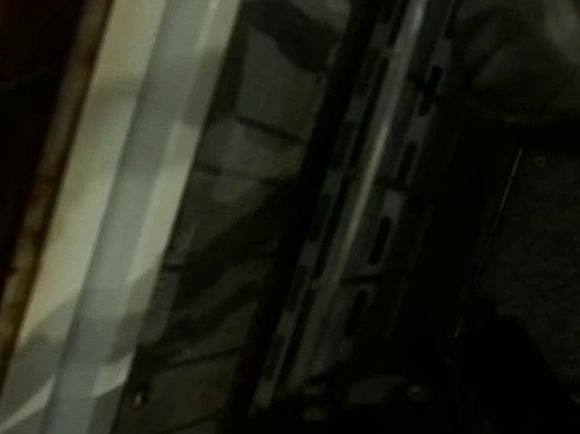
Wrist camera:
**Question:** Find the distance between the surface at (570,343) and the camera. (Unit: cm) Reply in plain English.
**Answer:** It's about 28.9 centimeters away.

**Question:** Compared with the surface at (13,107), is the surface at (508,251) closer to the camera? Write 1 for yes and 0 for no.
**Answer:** 0

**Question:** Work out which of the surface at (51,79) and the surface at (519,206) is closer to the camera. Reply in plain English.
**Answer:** The surface at (51,79) is nearer the lens.

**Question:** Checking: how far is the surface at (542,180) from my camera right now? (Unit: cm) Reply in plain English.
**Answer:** Maybe 29.3 centimeters.

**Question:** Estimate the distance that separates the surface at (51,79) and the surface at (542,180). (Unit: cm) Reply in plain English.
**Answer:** Approximately 21.1 centimeters.

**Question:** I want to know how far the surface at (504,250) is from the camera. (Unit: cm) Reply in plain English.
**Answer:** Somewhere near 29.7 centimeters.

